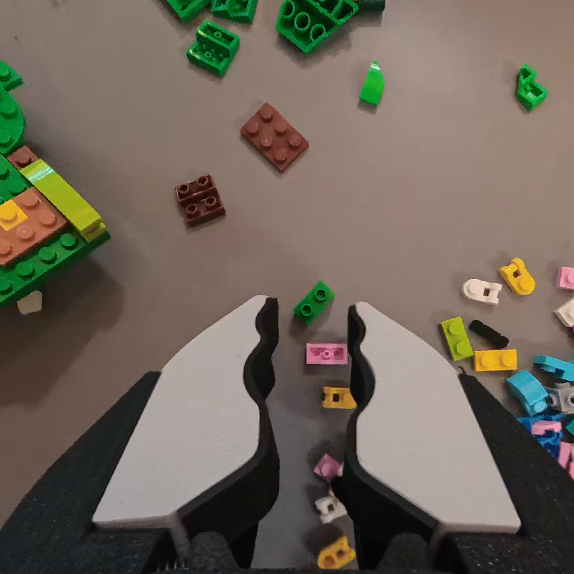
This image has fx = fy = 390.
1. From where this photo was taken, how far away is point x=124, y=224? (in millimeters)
170 millimetres
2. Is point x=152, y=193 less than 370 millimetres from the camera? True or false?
true
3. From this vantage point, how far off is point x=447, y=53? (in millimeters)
167 millimetres
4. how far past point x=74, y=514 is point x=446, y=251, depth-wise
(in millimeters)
95 millimetres
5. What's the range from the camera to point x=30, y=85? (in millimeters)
183 millimetres
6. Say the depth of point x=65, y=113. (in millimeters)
180 millimetres
